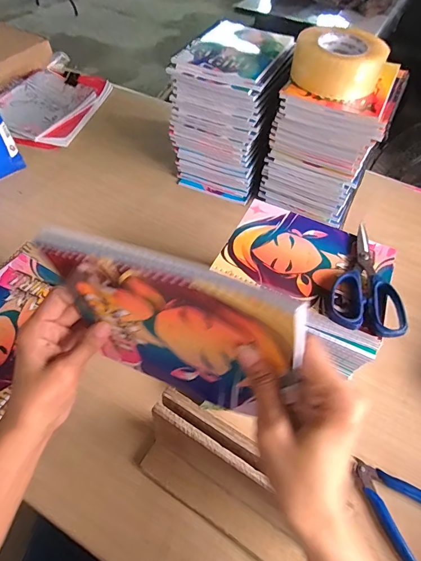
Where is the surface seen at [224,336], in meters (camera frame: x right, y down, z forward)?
(0.010, 0.037, 0.242)

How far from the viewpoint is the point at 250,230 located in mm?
468

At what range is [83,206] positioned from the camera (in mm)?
698

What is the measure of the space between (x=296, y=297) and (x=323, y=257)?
7.7 centimetres

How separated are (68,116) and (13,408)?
2.623 ft

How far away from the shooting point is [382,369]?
535mm

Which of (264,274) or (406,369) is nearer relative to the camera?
(264,274)

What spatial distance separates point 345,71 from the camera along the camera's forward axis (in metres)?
0.512

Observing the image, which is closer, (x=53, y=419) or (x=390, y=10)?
(x=53, y=419)

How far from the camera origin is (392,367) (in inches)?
21.17

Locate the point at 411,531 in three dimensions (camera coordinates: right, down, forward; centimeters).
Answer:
(22.9, 28.7, 41.3)

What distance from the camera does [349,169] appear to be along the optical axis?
588mm

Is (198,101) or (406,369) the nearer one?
(406,369)

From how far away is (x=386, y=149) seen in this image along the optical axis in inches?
42.91

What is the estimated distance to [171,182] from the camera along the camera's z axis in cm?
77.7

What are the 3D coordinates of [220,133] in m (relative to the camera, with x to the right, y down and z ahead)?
(0.018, -0.262, 0.643)

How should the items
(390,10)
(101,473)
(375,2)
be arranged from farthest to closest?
(390,10)
(375,2)
(101,473)

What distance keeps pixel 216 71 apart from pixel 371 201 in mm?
401

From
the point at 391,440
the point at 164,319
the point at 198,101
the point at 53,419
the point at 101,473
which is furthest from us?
the point at 198,101

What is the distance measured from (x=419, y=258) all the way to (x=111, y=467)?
2.002 ft

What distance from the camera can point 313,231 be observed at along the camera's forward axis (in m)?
0.477

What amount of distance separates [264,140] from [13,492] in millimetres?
607

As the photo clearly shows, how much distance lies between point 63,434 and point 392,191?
2.469ft
